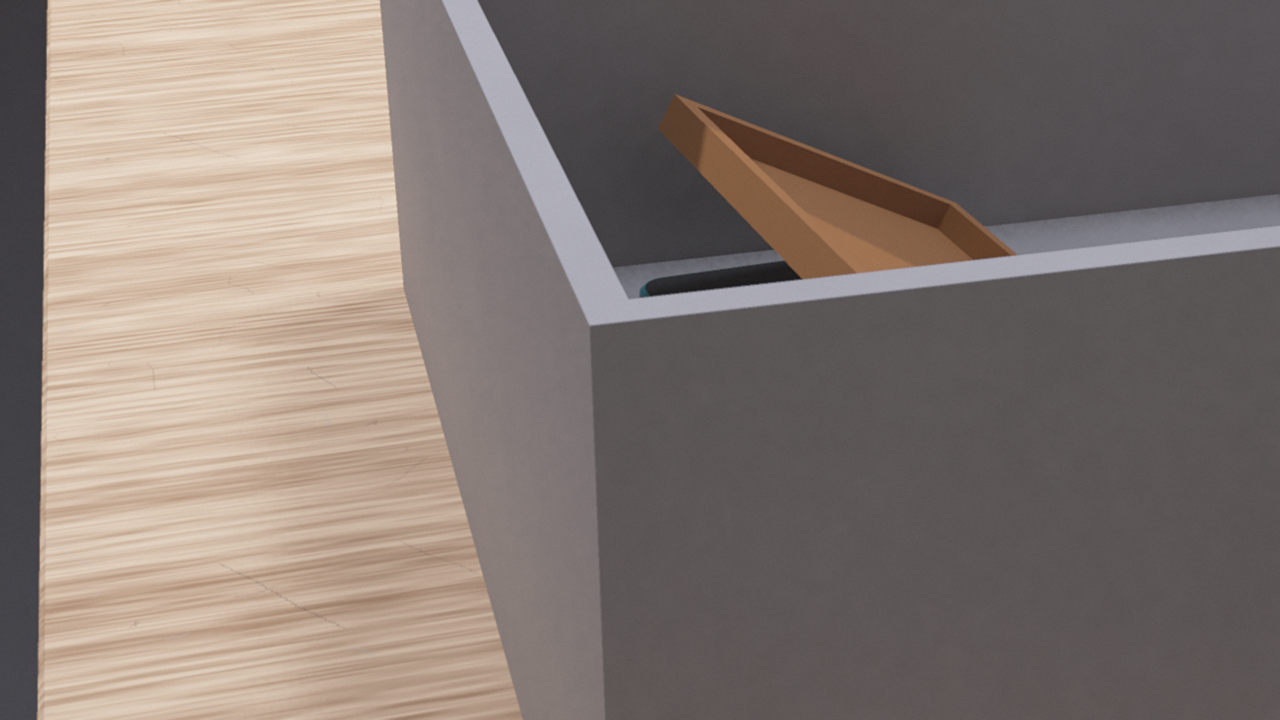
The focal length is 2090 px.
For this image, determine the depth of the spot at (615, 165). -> 76.9 centimetres
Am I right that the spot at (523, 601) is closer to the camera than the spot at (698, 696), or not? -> No
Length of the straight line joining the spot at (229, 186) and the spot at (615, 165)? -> 19.8 centimetres
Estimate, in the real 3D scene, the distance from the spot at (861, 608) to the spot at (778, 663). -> 1.9 centimetres
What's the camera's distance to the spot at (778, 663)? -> 39.5 centimetres
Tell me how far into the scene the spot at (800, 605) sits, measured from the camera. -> 39.0 centimetres
